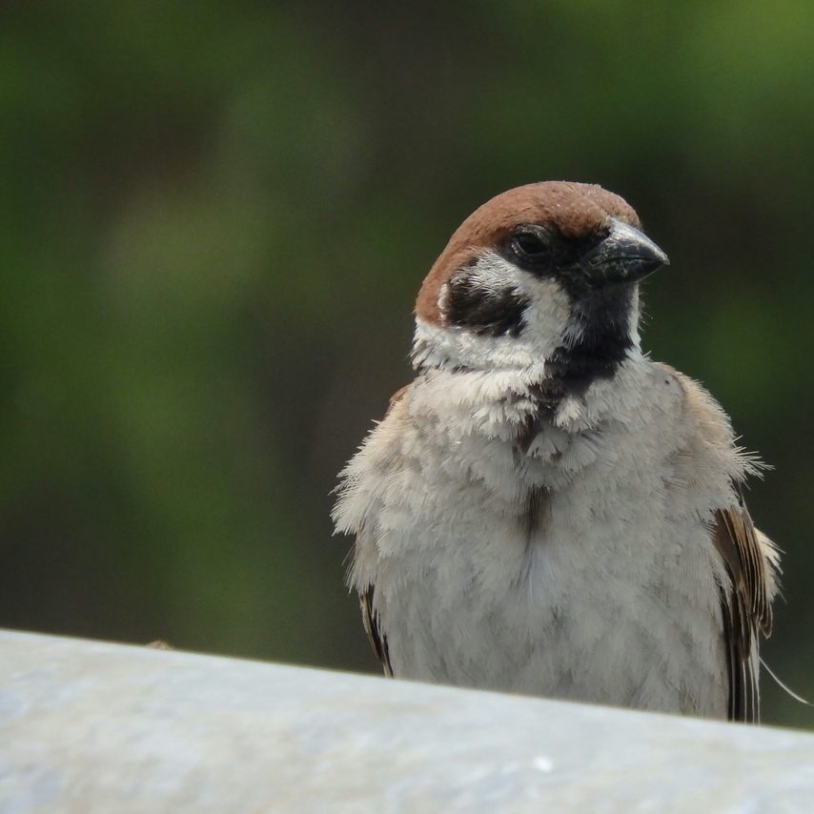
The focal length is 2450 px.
[request] Work out how far the sparrow is from the camera's viewpoint. Give it in cm. No need to be exact. Leave out the unit.
[reply] 30
[request] Has the spot at pixel x=315, y=704 got more than 9 centimetres of space between it and the camera?
[reply] yep
[request] Guess how far the spot at pixel x=298, y=683 is from the lens. Give it in cm. No need to be exact. Leave out the unit.
[reply] 18
[request] What's the camera's distance to the spot at pixel x=508, y=467? Give it in cm. No need to be exact. Leave out the unit.
[reply] 30
[request] please estimate depth for the spot at pixel x=667, y=642
Give it in cm. No need to be exact. Leave out the unit.
[reply] 31
[request] What distance is there between the spot at pixel x=315, y=704 and the sparrow near x=556, y=482? Give it in cm. No need to be exact. Leave out the unit.
[reply] 12
